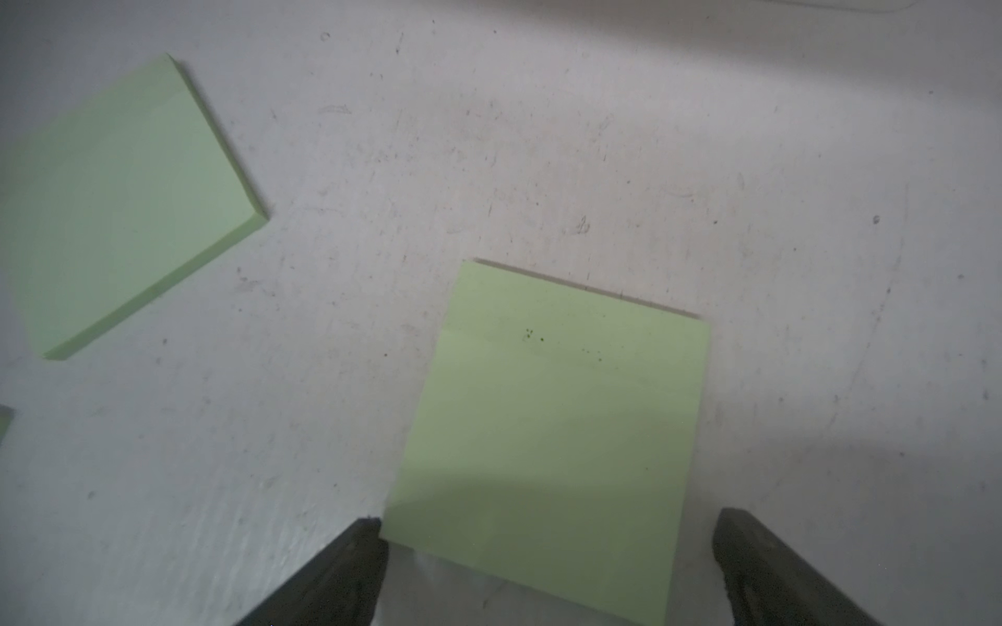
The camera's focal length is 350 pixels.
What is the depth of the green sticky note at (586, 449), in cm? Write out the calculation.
Physical span ~ 7.8 cm
Opposite edges: (419, 404), (686, 477)
Apparent span = sqrt((686 - 419)**2 + (477 - 404)**2) = 277 px
Distance from the camera = focal length * physical span / apparent span = 350 * 7.8 / 277 = 9.9 cm
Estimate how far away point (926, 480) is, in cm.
9.6
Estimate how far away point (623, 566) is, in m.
0.09
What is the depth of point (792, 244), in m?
0.11
